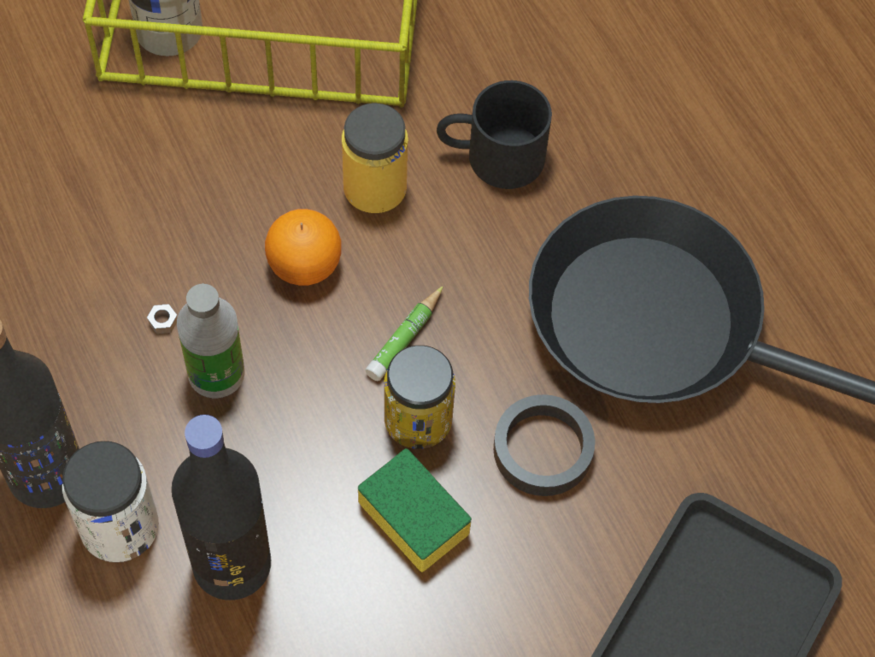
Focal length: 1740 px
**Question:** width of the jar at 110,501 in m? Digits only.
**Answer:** 0.07

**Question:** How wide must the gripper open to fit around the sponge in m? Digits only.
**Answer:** 0.07

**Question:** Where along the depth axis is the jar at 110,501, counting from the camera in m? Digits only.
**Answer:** 1.55

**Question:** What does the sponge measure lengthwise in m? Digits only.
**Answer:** 0.10

